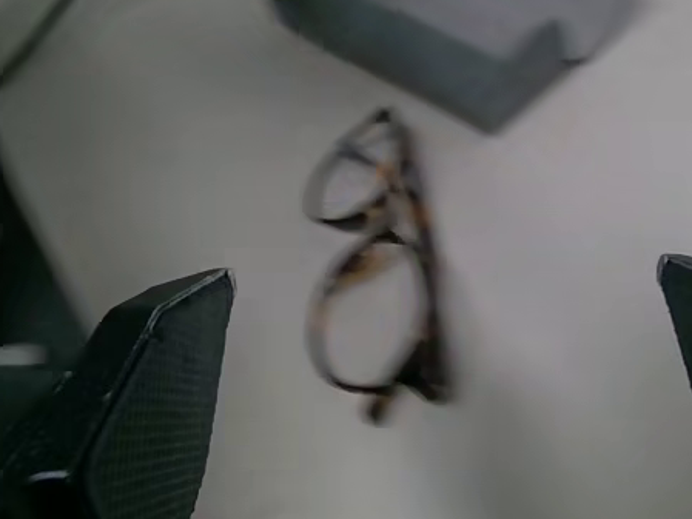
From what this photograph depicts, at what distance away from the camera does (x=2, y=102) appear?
1.065 feet

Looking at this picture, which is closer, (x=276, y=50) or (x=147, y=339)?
(x=147, y=339)

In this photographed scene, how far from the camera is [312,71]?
300 millimetres

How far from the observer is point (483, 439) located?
0.564 feet

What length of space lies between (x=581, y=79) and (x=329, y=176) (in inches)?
4.82

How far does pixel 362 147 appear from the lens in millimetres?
260

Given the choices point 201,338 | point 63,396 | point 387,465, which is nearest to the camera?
point 63,396

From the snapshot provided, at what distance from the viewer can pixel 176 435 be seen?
0.247 ft

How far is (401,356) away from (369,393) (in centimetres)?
1.6

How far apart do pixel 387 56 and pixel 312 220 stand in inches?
3.57

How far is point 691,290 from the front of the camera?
0.086 metres

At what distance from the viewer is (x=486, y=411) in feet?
0.582

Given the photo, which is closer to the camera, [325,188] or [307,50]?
[325,188]

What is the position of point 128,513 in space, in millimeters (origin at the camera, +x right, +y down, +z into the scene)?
(-22, 26, 63)

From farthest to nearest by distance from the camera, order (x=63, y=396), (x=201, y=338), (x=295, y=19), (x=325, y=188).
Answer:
(x=295, y=19), (x=325, y=188), (x=201, y=338), (x=63, y=396)

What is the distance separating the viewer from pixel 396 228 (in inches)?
9.00

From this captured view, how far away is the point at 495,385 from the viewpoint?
0.182 metres

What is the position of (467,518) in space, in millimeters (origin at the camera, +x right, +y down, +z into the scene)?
(32, 69, 159)

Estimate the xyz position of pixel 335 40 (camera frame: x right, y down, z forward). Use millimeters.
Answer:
(-5, -108, 298)

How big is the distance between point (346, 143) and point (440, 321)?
0.325ft

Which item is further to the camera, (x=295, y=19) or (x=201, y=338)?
(x=295, y=19)

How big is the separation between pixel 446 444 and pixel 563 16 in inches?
8.86

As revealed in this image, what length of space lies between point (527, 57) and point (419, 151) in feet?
0.199
